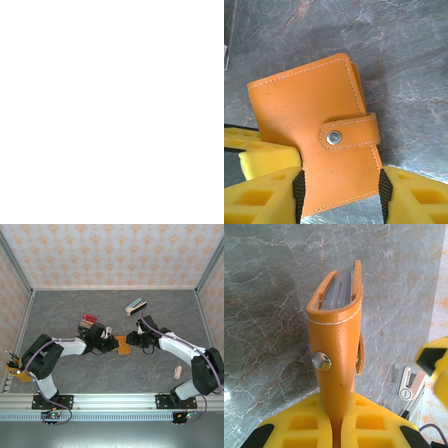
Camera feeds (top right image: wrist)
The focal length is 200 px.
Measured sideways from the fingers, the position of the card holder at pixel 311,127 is 2.1 cm to the left.
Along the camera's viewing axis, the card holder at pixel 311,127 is 13.5 cm out.
